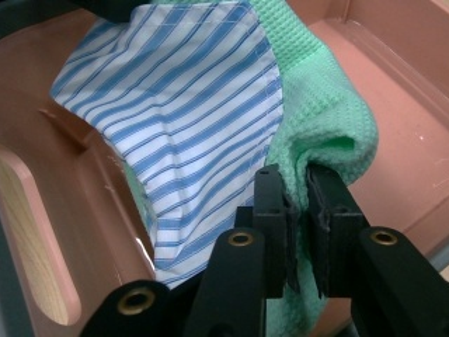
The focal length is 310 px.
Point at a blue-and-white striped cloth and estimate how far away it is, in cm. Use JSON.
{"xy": [169, 77], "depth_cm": 12.6}
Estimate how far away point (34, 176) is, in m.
0.146
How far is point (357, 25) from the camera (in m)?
0.262
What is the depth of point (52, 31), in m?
0.159
